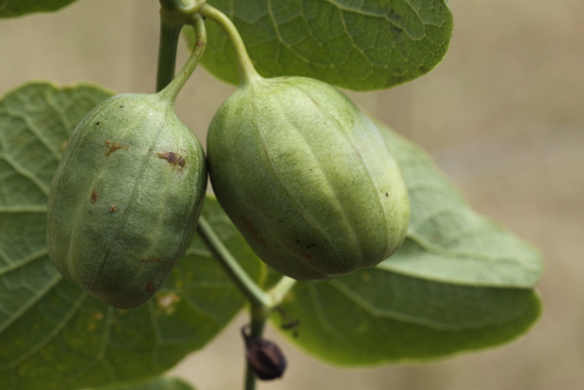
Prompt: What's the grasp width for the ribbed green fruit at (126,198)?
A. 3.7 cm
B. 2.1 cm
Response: B.

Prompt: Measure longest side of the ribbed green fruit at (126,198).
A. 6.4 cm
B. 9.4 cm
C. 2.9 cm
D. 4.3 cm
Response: C.

